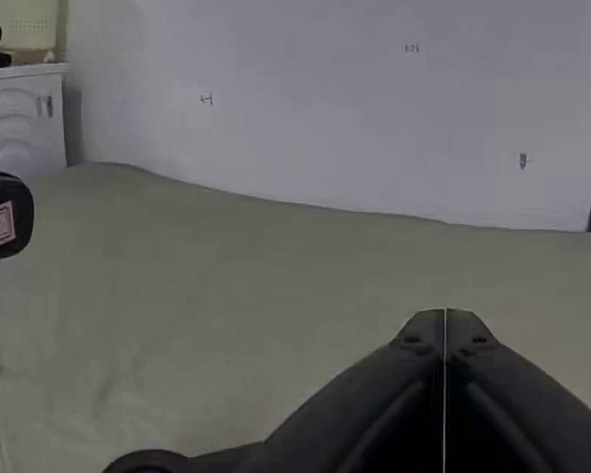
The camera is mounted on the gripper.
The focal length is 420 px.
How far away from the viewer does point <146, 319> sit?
Looks like 68.2 cm.
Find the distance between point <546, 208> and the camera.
Somewhere near 103.6 cm.
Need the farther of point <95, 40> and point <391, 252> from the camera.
Looks like point <95, 40>.
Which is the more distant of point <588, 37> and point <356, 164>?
Point <356, 164> is more distant.
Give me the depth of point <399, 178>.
The camera is 115.9 cm from point <399, 178>.
